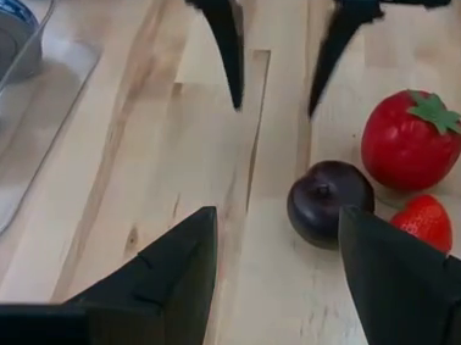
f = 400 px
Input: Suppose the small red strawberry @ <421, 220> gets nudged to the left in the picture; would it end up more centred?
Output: yes
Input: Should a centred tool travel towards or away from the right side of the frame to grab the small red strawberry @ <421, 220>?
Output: towards
